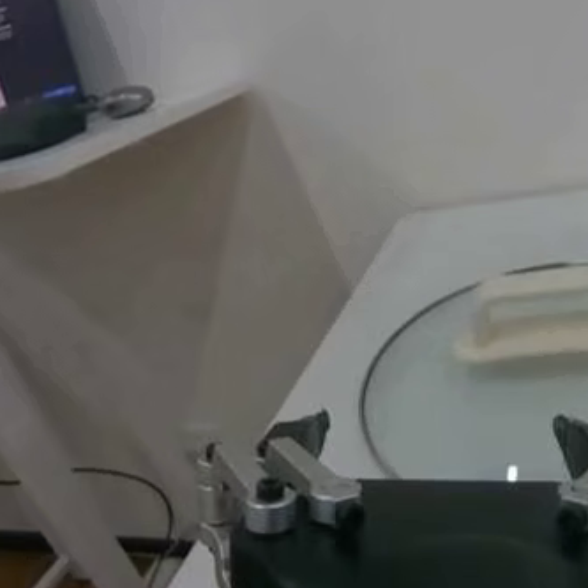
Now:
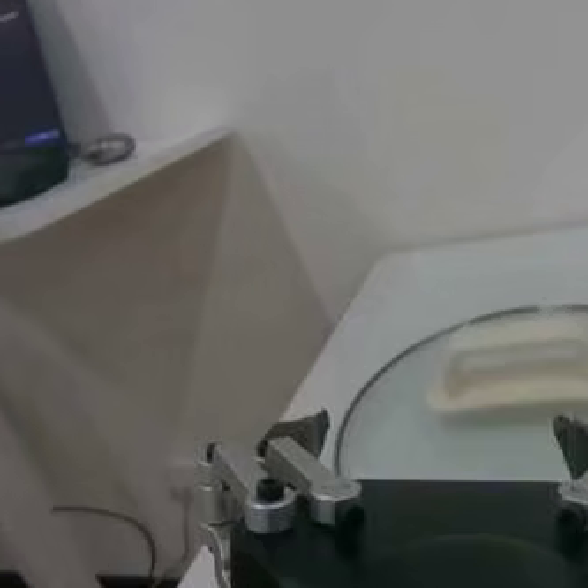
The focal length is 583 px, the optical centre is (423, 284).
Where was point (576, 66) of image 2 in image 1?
out of view
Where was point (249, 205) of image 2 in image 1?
[268, 164]
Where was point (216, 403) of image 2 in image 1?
[233, 366]
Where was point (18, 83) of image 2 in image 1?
[34, 37]
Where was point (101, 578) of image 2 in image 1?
[121, 539]
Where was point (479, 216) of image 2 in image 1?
[502, 175]
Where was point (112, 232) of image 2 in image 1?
[129, 192]
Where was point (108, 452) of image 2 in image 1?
[126, 415]
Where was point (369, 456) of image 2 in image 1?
[391, 410]
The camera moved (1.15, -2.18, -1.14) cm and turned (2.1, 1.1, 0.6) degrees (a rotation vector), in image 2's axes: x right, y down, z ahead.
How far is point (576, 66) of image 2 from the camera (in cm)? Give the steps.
Match in image 1: out of view, so can't triangulate
Depth ≈ 63.0 cm
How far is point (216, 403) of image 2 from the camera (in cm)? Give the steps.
Match in image 1: (233, 366)
Lens distortion: small
Without the rotation = (233, 366) rotated by (-2.1, -1.1, -0.6) degrees = (220, 391)
Shift in y = 391 - 403 = -12 px
Pixels from centre = 391 - 284 = 107 px
Depth = (focal length · move down - pixels from centre · move ahead) / shift = (583 · (-2.18) - 107 · (-1.14)) / (-12) = (-1270.94 - (-121.98)) / (-12) = -1148.96 / (-12) = 95.7 cm
